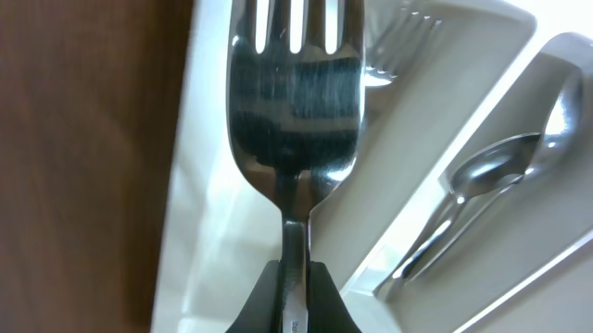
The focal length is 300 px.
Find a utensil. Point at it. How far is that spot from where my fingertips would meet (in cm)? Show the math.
Where the fingertips would meet: at (293, 275), depth ≈ 9.5 cm
Utensil: at (295, 92), depth ≈ 7.3 cm
Ahead = object depth − fingertip depth = 7.3 − 9.5 = -2.2 cm
Right of the fingertips ≈ 0.0 cm
Down from the fingertips ≈ -5.2 cm
Total distance = √(ahead² + right² + down²) = √((-2.2)² + 0.0² + (-5.2)²) = 5.6 cm
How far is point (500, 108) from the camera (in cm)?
16.1
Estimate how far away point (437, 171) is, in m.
0.14
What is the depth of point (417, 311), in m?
0.25
